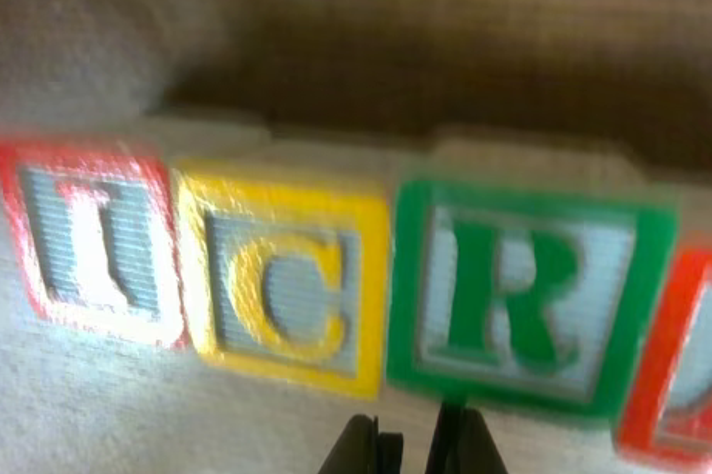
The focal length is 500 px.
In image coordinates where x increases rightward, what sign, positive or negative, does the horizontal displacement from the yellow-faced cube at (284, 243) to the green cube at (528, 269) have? positive
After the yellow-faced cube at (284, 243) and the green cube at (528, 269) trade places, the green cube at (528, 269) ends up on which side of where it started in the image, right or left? left
